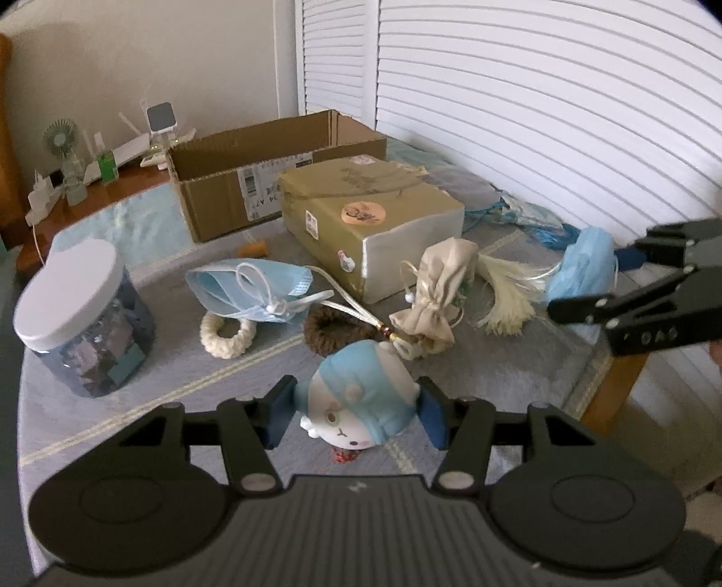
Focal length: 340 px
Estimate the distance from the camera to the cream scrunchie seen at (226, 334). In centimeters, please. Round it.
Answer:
22 cm
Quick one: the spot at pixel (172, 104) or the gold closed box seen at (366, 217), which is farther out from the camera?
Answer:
The spot at pixel (172, 104)
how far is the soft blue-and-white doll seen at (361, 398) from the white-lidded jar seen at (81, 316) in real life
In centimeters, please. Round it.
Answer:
17 cm
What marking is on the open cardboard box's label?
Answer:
a black barcode
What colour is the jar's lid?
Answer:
white
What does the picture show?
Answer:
A black gripper holds a small soft toy above a cloth-covered table with boxes, a jar, scrunchies and a face mask, while another gripper holds something blue at the right.
